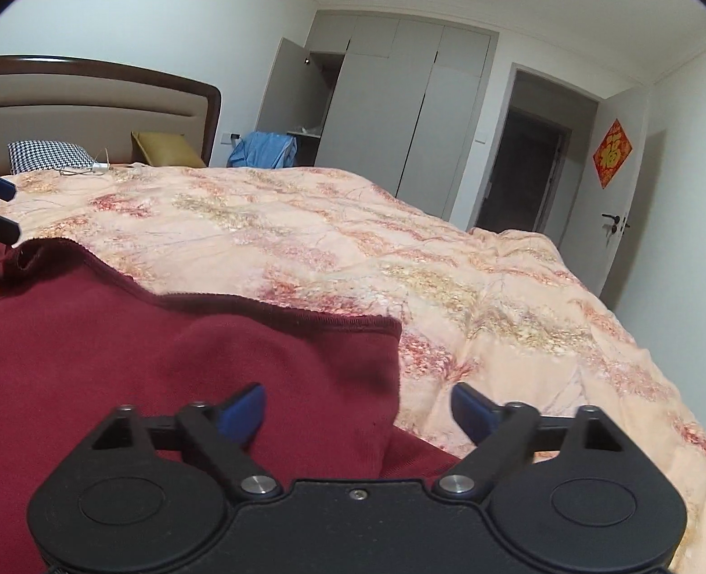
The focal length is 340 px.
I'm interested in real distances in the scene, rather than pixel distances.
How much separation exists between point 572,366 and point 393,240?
510 millimetres

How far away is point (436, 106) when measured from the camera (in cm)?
241.8

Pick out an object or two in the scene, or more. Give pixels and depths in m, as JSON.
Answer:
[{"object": "red diamond-shaped paper decoration", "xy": [612, 152], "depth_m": 1.703}, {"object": "mustard cushion", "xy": [167, 147], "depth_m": 1.453}, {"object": "peach floral quilt", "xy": [467, 302], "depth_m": 0.443}, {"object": "dark doorway", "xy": [521, 171], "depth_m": 3.608}, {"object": "wide bed", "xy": [399, 265], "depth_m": 0.515}, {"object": "white room door", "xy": [620, 188], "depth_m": 1.565}]

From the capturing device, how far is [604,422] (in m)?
0.068

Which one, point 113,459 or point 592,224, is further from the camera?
point 592,224

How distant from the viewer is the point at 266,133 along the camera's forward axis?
250.5 cm

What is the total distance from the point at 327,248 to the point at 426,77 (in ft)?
8.444

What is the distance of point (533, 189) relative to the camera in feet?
11.870

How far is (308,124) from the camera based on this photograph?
10.427 feet

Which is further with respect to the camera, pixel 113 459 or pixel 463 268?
pixel 463 268

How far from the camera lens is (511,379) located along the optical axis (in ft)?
0.905

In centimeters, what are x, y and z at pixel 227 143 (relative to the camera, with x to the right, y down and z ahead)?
(-99.8, -114.9, 239.6)

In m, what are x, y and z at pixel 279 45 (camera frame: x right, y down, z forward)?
(-0.643, -2.106, 2.343)

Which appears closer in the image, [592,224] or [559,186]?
[592,224]

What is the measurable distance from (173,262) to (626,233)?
9.074 ft

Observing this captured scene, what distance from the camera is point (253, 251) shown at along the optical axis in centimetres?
43.7

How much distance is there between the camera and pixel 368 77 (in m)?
2.524

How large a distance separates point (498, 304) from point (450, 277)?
0.100m
